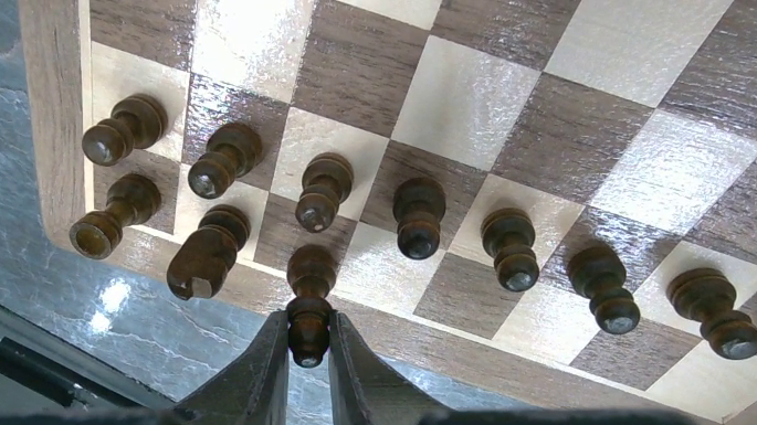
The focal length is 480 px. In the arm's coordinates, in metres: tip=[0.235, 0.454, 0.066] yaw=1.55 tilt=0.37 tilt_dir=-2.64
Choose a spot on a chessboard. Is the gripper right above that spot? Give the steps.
Chessboard: pixel (585, 110)
Where the gripper would land: (319, 286)
Offset right in the picture ≈ 0.070 m
Offset up in the picture ≈ 0.062 m
Picture right, in the arm's axes = (cos(yaw), sin(yaw)) = (cos(1.55), sin(1.55)) = (0.021, 1.000)
Picture up, in the arm's axes = (-sin(yaw), cos(yaw)) = (-1.000, 0.021)
Move = offset right · picture right + offset up · picture up = 0.070 · (0.021, 1.000) + 0.062 · (-1.000, 0.021) = (-0.061, 0.071) m
Target = tip + move = (0.235, 0.454) + (-0.061, 0.071) = (0.174, 0.525) m
Length of the move = √((-0.061)² + 0.071²) = 0.094 m
Lined up (within 0.02 m)? 0.094 ≥ 0.02, so no
